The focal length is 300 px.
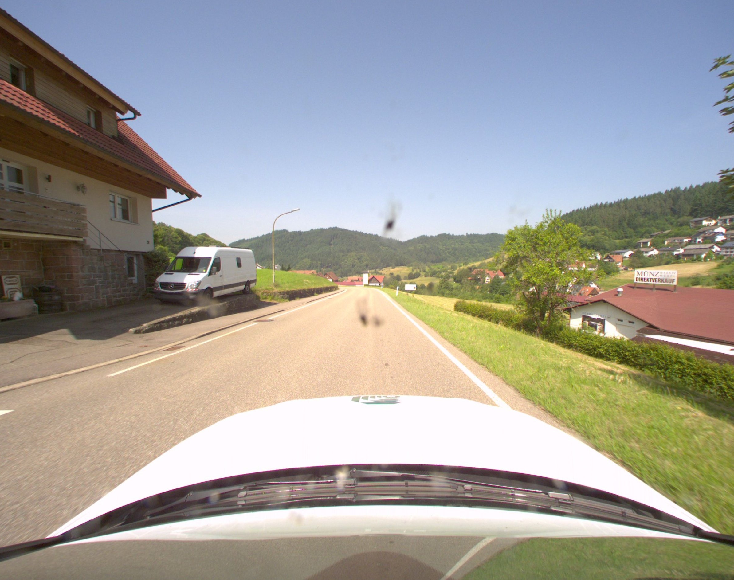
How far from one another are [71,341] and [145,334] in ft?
5.41

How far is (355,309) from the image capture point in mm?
17072

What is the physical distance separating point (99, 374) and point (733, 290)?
150 ft

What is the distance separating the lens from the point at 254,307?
17.3 m

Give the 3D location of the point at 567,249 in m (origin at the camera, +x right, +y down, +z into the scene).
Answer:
(11.95, -2.36, 17.47)

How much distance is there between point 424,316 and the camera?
40.0 ft

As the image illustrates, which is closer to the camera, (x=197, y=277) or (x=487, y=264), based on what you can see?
(x=197, y=277)

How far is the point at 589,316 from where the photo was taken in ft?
106

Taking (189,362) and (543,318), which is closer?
(189,362)

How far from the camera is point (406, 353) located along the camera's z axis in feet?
20.8

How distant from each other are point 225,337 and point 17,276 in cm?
659

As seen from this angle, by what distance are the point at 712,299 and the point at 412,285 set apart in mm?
28976

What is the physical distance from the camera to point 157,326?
9444mm

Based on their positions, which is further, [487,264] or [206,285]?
[487,264]

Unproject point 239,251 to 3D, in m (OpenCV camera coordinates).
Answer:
(-7.04, -2.12, 16.60)

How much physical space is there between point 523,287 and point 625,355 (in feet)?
24.0

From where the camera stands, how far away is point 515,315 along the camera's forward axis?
90.6ft

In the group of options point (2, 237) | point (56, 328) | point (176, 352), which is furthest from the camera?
point (2, 237)

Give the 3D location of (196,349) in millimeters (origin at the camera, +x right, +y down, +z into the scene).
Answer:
(-4180, 1423, 7427)

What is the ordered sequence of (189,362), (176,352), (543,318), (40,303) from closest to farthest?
(189,362) < (176,352) < (40,303) < (543,318)

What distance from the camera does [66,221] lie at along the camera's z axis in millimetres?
9533

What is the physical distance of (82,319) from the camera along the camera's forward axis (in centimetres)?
921

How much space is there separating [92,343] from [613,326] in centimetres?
3882
